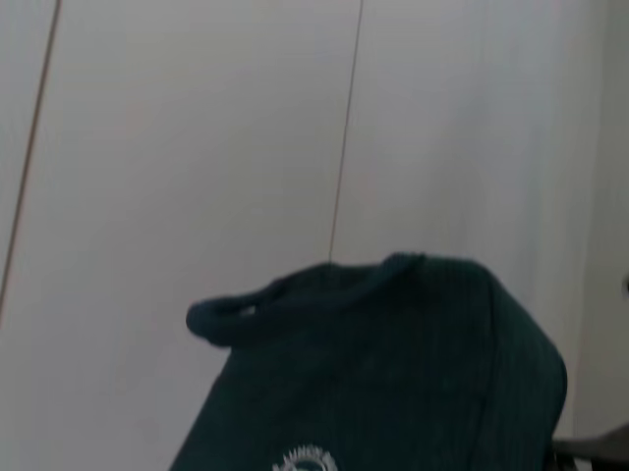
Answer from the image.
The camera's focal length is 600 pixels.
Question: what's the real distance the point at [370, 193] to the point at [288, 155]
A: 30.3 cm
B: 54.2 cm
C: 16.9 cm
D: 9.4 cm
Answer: C

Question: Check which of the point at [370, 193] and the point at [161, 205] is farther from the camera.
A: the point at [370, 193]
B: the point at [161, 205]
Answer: A

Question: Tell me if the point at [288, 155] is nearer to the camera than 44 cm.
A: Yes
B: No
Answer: B

